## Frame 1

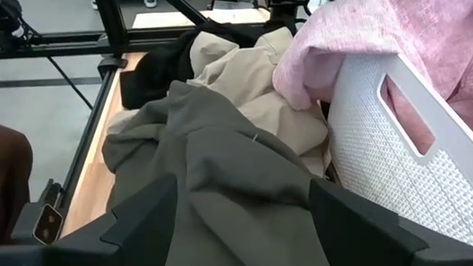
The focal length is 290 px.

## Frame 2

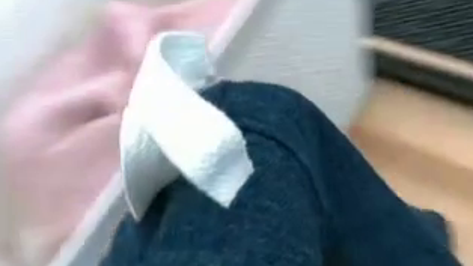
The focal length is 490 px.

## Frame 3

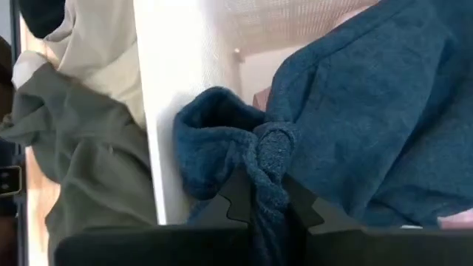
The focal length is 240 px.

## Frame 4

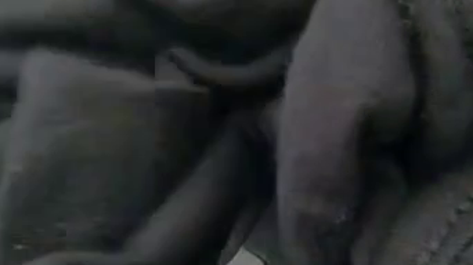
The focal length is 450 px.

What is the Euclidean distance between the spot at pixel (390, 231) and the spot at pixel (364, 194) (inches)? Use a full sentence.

The spot at pixel (390, 231) and the spot at pixel (364, 194) are 0.3 in apart.

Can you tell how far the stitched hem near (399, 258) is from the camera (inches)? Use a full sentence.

The z-distance from the camera to the stitched hem near (399, 258) is 2.5 in.

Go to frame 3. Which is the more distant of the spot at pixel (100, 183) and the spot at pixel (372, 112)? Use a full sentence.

Of the spot at pixel (100, 183) and the spot at pixel (372, 112), the camera is farther from the spot at pixel (100, 183).

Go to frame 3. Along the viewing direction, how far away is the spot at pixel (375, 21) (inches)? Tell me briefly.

The depth of the spot at pixel (375, 21) is 6.1 in.

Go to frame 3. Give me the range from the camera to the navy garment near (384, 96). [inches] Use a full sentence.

The image puts the navy garment near (384, 96) at a depth of 6.1 in.

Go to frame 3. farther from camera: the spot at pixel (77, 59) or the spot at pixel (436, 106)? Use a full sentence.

Between the spot at pixel (77, 59) and the spot at pixel (436, 106), the object deeper in the scene is the spot at pixel (77, 59).

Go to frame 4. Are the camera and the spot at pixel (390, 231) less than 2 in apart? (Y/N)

N

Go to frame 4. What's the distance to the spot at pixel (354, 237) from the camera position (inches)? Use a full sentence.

The image puts the spot at pixel (354, 237) at a depth of 2.8 in.

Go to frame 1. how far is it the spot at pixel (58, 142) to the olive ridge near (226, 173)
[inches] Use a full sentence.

From the spot at pixel (58, 142) to the olive ridge near (226, 173) it is 57.2 in.

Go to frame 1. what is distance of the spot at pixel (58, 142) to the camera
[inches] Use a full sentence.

The spot at pixel (58, 142) has a depth from the camera of 55.5 in.

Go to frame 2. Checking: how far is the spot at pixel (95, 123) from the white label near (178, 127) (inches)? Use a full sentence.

Going straight from the spot at pixel (95, 123) to the white label near (178, 127) covers 12.2 in.

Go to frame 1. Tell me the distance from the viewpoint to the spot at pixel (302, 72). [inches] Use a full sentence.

The camera sees the spot at pixel (302, 72) at a depth of 13.8 in.

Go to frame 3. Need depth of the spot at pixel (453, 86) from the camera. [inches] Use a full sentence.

The scene depth at the spot at pixel (453, 86) is 6.7 in.

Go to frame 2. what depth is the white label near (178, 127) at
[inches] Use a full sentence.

The distance between the lens and the white label near (178, 127) is 4.1 in.

